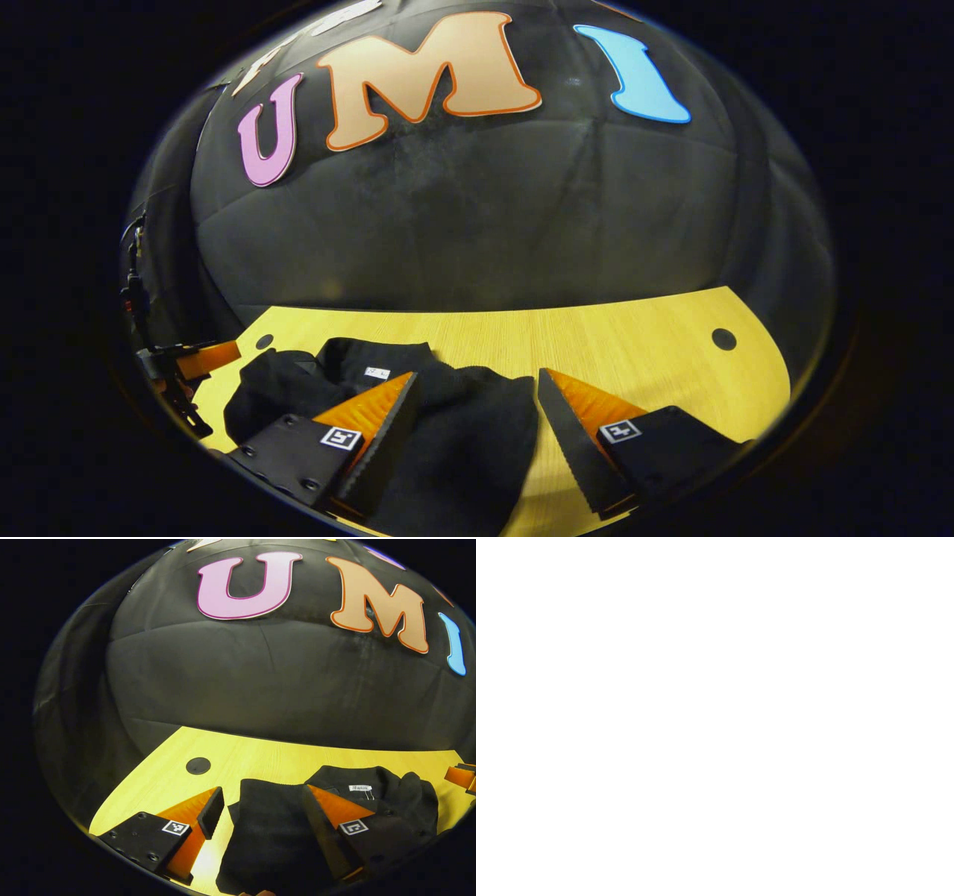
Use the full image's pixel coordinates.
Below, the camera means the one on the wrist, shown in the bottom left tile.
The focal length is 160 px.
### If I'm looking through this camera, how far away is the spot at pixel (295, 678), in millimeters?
Roughly 334 millimeters

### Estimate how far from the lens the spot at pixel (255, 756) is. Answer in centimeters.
Roughly 32.3 centimeters

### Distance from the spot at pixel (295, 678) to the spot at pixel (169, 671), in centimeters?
Roughly 33.8 centimeters

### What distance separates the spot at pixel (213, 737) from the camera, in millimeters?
Roughly 390 millimeters

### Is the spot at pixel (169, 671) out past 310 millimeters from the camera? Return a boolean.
True

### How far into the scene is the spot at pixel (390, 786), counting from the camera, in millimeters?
Roughly 153 millimeters

